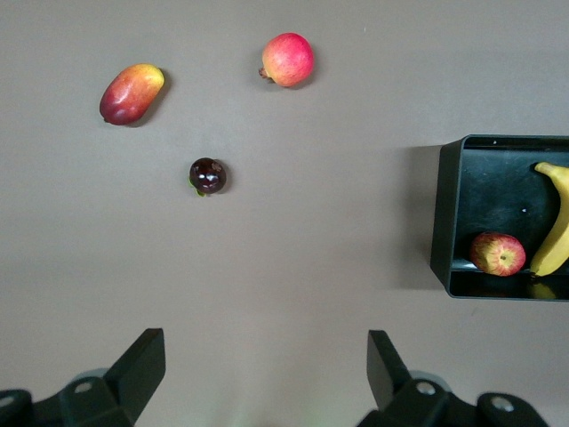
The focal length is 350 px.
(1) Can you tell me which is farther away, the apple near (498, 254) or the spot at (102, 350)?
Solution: spot at (102, 350)
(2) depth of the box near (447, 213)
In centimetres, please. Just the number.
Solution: 52.9
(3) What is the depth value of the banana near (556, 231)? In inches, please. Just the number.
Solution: 22.2
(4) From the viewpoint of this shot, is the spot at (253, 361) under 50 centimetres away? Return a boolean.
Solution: False
